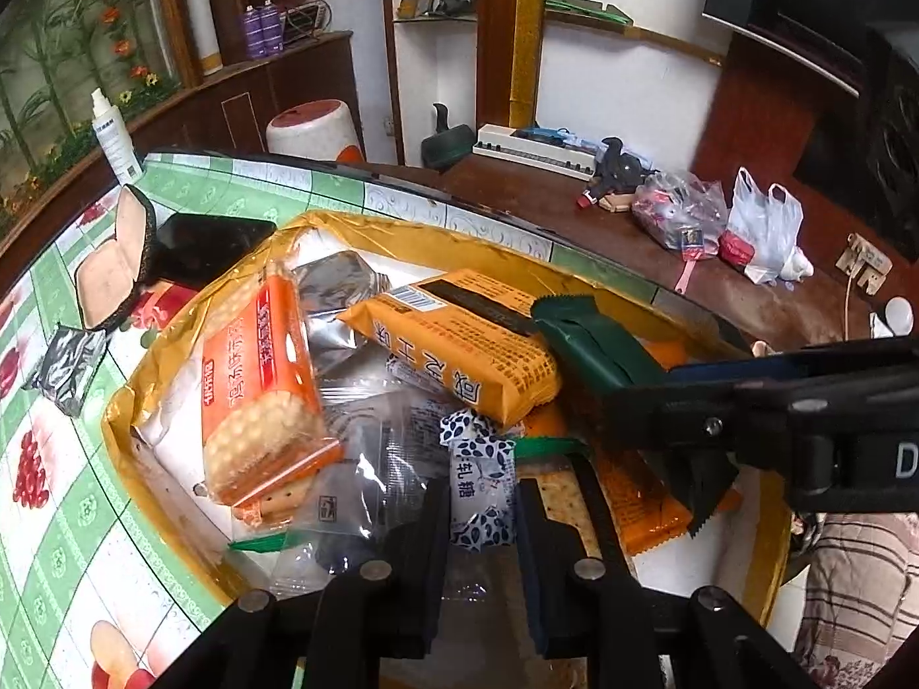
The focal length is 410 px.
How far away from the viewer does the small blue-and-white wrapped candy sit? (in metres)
0.12 m
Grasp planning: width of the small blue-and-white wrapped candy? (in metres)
0.02 m
